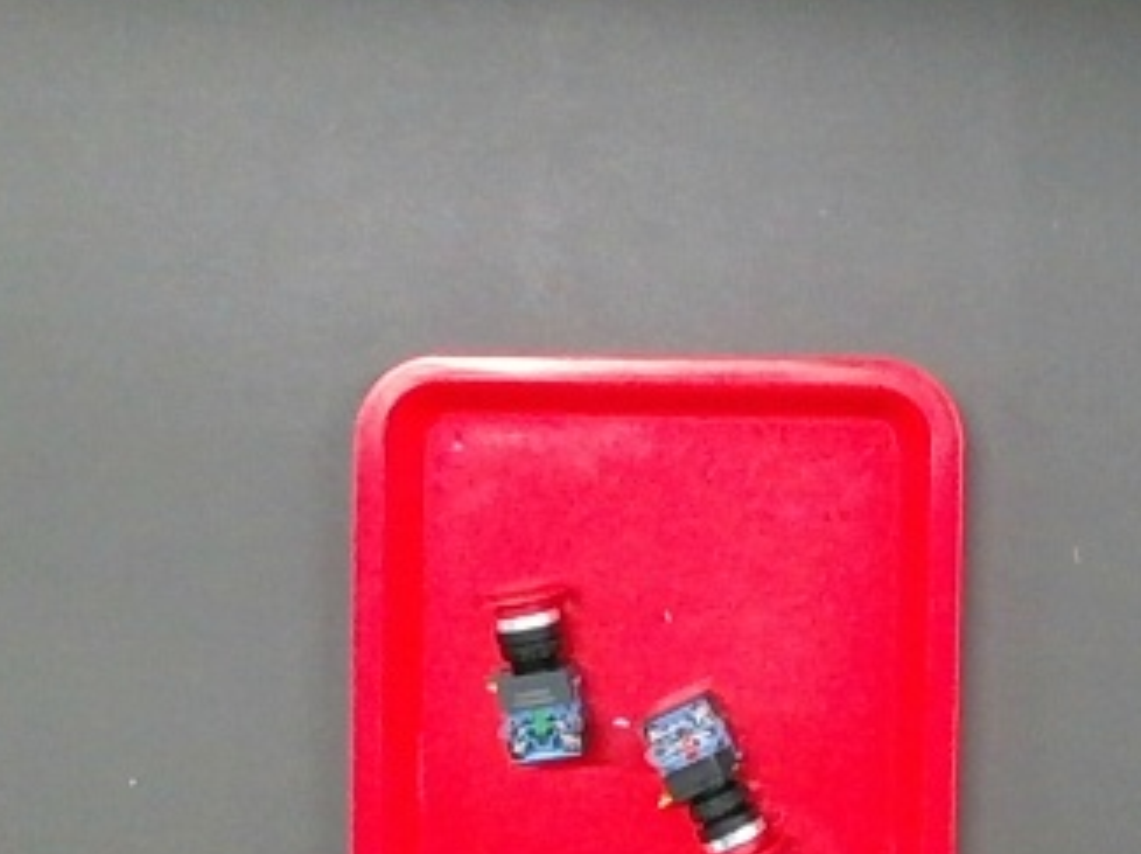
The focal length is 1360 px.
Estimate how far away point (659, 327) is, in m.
0.616
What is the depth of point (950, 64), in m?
0.602
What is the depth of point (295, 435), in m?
0.632
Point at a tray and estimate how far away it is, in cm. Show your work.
Location: (736, 523)
Endpoints: (356, 736), (955, 741)
Apparent size = √((955 - 356)² + (741 - 736)²) = 599 px
Actual size ≈ 26.6 cm
Distance = focal length · actual size / apparent size = 1360 · 26.6 / 599 = 60.4 cm
